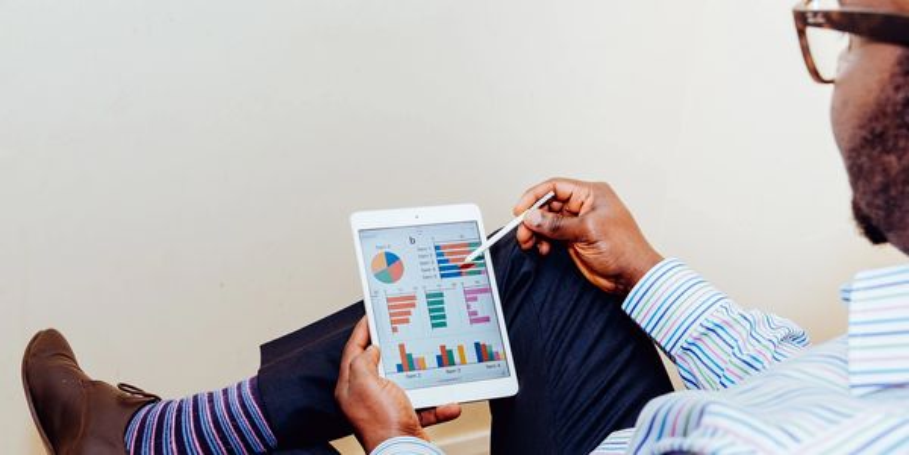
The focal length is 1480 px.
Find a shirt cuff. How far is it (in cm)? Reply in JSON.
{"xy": [671, 302], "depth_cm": 146.6}
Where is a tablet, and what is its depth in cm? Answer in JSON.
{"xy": [434, 304], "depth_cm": 150.4}
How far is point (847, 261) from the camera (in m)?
1.97
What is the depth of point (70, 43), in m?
1.63
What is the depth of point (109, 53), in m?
1.65
